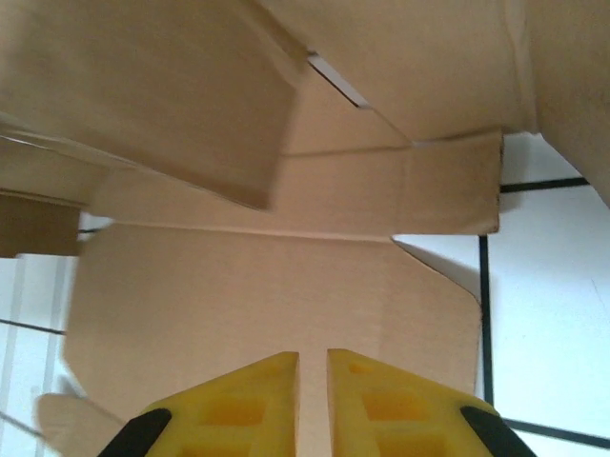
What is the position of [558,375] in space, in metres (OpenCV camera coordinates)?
(0.100, 0.057, 0.147)

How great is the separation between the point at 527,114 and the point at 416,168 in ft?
0.179

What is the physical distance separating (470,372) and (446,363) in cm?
1.0

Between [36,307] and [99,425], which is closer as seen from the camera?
[99,425]

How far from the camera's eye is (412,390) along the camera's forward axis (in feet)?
0.229

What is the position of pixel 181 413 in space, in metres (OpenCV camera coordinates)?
(-0.021, 0.031, 0.063)

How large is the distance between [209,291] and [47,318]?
0.243 m

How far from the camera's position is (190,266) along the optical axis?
27.5 centimetres

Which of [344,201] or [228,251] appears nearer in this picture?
[344,201]

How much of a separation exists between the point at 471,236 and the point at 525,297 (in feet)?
0.111

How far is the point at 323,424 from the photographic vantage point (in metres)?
0.199

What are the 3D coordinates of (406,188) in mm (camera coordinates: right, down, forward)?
(52, -22, 192)

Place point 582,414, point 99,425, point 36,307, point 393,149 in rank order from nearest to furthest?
point 582,414 < point 393,149 < point 99,425 < point 36,307

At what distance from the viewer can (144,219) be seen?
31.4cm

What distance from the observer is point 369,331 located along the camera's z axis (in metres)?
0.193

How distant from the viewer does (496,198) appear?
0.168 metres

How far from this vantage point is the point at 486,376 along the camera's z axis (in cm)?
16.1

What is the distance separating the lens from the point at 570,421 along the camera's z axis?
0.470 feet

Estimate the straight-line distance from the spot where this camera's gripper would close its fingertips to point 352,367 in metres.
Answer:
0.017

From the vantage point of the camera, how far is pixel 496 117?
15.7cm

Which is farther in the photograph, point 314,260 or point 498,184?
point 314,260

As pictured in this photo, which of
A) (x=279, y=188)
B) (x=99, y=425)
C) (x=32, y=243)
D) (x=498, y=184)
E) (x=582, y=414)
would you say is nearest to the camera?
(x=582, y=414)

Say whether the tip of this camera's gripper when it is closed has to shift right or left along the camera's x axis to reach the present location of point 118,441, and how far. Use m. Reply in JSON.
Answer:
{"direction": "left", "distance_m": 0.030}

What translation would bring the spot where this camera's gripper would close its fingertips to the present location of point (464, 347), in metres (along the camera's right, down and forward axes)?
(0.069, 0.017, 0.074)

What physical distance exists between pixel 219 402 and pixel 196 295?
0.677 ft

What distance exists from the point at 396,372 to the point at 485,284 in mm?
109

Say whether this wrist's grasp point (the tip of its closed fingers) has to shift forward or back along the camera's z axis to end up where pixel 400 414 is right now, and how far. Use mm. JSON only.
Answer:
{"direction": "back", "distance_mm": 22}
